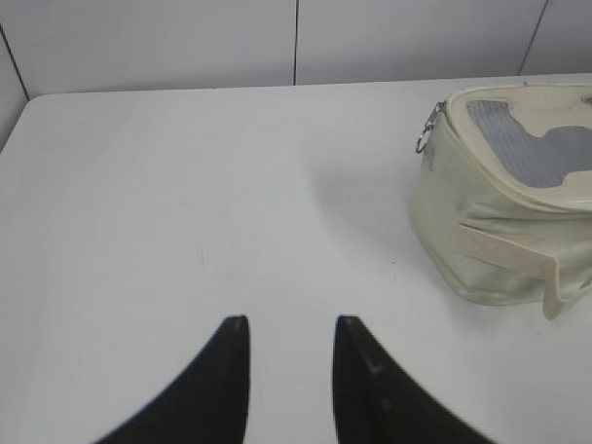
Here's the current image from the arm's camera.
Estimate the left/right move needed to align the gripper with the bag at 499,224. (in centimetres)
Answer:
Probably 17.1 cm to the right.
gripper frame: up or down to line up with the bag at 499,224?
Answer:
Go down.
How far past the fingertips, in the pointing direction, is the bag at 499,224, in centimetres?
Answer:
Approximately 25.9 cm.
